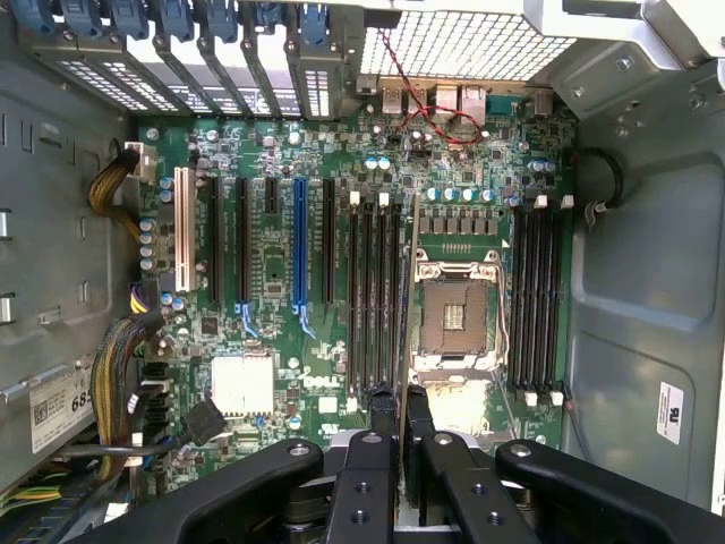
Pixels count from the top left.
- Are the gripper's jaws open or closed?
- Nearly closed, with a narrow gap
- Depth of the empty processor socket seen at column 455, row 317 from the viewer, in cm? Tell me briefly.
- Depth: 34cm.
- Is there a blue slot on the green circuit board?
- Yes, there is a long blue slot on the green board.
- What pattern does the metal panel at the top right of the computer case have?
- A grid of small holes
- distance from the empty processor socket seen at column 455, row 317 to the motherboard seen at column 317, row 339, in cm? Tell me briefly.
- That's roughly 11cm.
